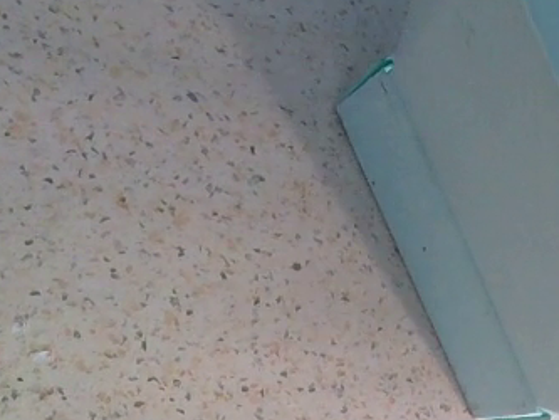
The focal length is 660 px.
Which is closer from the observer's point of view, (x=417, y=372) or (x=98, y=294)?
(x=98, y=294)

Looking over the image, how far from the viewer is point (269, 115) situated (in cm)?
27.0

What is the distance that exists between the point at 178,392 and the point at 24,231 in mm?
69

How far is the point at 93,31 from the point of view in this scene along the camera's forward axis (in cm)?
24.5

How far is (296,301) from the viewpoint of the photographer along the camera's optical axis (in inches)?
9.75

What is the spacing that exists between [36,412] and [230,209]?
9.5 cm

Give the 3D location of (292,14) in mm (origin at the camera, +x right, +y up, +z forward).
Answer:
(7, 84, 295)

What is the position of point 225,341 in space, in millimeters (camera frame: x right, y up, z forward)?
(-18, -46, 228)

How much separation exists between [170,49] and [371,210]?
0.335 feet

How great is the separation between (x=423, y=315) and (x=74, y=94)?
0.524 ft

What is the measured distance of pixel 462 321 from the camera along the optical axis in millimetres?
256

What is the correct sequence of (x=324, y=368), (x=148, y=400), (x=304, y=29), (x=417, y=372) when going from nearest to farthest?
(x=148, y=400)
(x=324, y=368)
(x=417, y=372)
(x=304, y=29)

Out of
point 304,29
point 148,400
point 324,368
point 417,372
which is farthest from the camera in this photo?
point 304,29

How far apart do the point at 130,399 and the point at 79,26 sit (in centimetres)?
12.9

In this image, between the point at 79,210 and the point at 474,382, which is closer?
the point at 79,210

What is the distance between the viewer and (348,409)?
24.3 centimetres

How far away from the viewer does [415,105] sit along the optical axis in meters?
0.23

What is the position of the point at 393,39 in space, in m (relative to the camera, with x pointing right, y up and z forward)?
(0.056, 0.083, 0.322)

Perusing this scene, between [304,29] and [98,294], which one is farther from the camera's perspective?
[304,29]

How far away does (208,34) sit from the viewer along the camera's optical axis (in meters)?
0.27

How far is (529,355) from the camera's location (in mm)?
220

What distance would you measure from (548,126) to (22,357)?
0.16 m

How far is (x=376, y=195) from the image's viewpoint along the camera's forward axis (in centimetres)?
28.1
